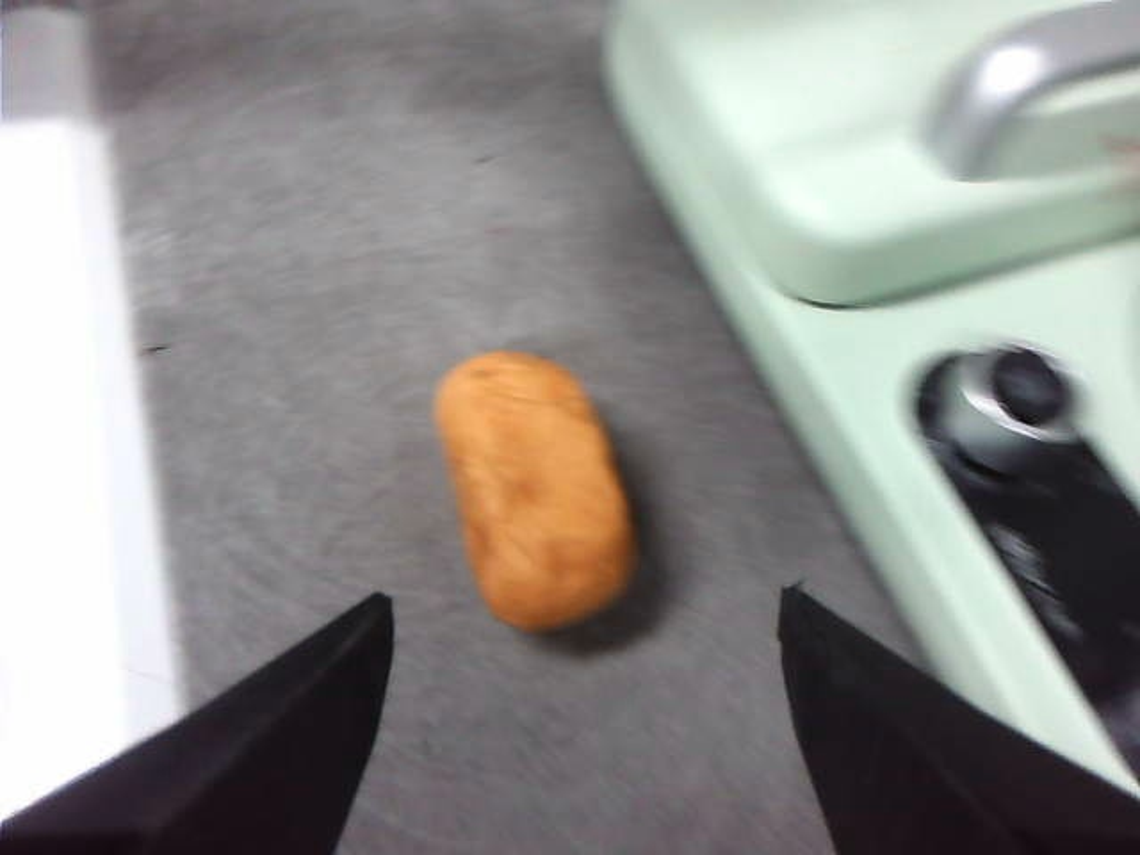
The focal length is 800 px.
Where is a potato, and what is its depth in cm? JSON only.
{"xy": [537, 487], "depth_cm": 23.1}
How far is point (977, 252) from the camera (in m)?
0.251
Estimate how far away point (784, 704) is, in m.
0.247
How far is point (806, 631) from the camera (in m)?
0.106
